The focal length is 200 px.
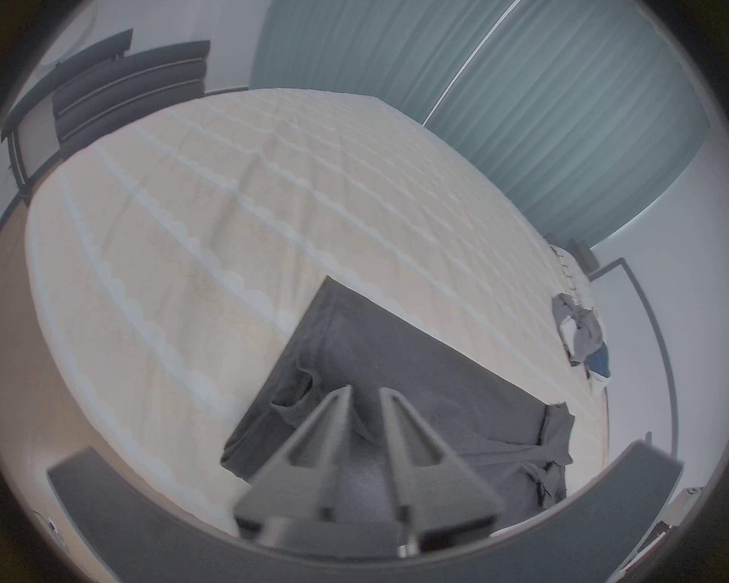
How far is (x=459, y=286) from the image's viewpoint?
0.282m

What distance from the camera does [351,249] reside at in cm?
22.0

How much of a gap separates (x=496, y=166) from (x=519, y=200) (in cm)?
31.9

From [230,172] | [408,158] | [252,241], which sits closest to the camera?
[252,241]

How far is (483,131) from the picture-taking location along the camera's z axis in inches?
38.05

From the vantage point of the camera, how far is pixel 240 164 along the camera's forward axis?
20.6cm

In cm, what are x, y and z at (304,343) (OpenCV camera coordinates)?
(-4.0, 3.5, 12.7)

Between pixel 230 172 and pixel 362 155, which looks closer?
pixel 230 172

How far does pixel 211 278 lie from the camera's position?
13.8 cm

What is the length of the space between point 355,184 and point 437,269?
18.0 centimetres

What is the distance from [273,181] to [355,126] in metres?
0.385

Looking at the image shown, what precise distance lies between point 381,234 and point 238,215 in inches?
6.76

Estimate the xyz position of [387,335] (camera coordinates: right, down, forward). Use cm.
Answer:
(2.0, 3.8, 16.9)

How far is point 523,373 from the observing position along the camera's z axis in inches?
10.10

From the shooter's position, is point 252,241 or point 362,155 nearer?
point 252,241

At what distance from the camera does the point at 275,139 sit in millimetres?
263

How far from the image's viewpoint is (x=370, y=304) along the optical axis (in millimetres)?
188

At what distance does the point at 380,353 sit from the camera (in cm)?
14.7

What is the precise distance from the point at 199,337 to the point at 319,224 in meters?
0.165

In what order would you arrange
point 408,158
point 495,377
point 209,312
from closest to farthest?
point 209,312 → point 495,377 → point 408,158

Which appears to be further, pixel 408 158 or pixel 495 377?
pixel 408 158

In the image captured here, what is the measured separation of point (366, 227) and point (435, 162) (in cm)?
51.5

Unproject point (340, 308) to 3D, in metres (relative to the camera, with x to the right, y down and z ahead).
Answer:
(-0.021, 0.015, 0.170)
